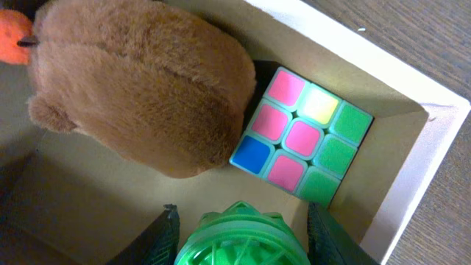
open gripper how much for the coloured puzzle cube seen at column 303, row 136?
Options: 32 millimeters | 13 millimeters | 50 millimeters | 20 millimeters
50 millimeters
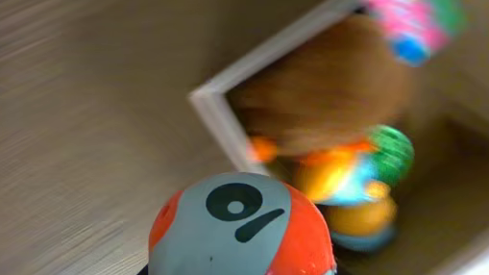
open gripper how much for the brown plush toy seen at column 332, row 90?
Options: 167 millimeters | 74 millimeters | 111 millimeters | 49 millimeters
74 millimeters
